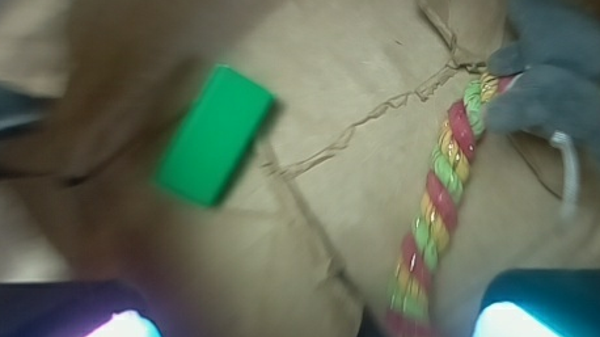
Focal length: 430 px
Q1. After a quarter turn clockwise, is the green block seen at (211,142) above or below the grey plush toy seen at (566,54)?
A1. Above.

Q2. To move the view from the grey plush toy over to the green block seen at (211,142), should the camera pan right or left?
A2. Left.

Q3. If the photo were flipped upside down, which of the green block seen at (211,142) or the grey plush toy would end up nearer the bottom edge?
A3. The grey plush toy.

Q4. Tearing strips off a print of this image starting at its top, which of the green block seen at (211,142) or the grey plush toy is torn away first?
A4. The grey plush toy.

